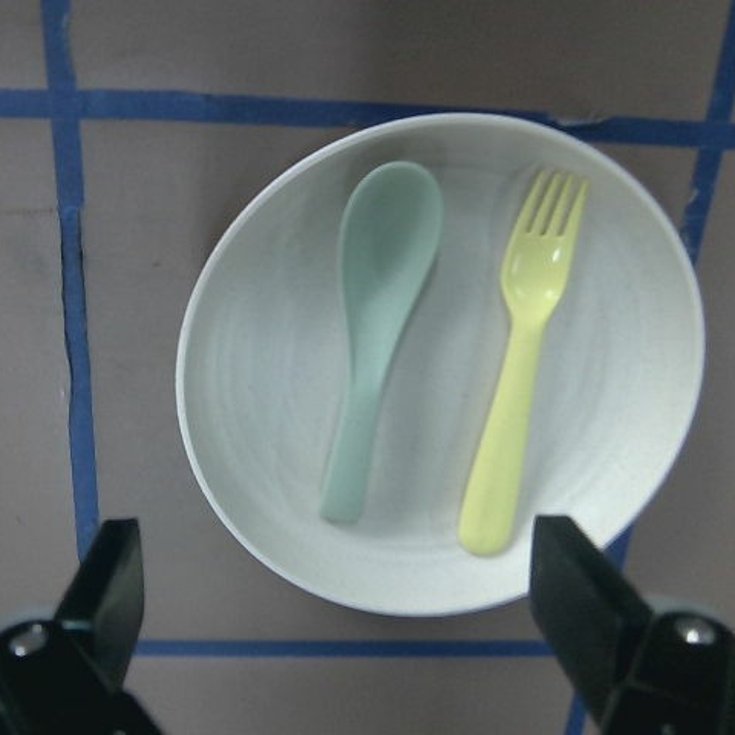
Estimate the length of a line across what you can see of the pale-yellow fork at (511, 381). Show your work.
Real size ≈ 15.9 cm
Opposite edges: (474, 553), (557, 172)
Size in pixels = √((557 − 474)² + (553 − 172)²) = 390 px
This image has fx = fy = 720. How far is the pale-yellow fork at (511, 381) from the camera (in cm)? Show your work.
Distance = focal length × real size / size in pixels = 720 × 15.9 / 390 = 29.4 cm
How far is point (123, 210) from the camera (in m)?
0.266
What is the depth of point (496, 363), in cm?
29.6
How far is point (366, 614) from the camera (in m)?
0.339
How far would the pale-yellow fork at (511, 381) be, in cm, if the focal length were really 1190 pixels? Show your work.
Distance = focal length × real size / size in pixels = 1190 × 15.9 / 390 = 48.5 cm
